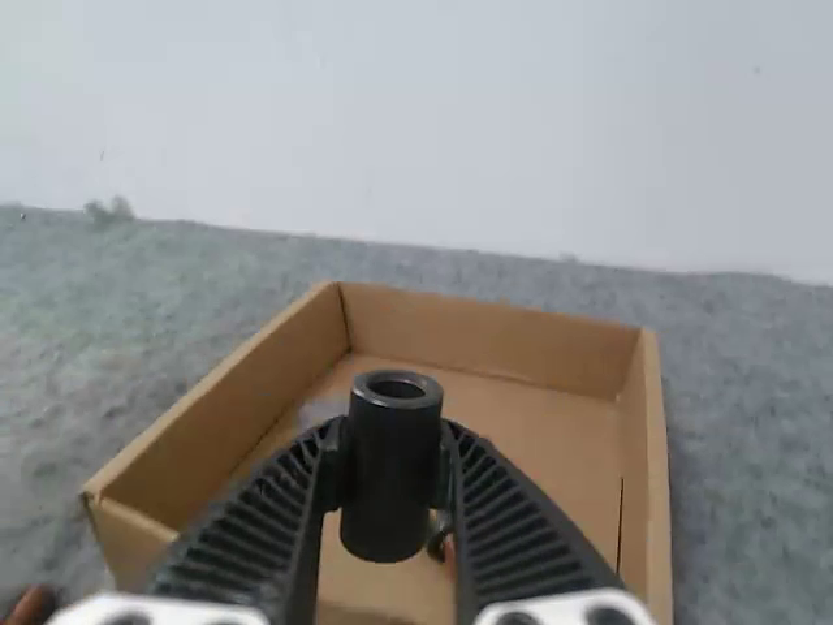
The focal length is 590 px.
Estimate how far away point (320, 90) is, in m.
0.385
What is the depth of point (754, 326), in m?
0.319
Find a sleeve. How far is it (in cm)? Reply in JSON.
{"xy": [392, 458], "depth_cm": 11.0}
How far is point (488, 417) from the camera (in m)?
0.249
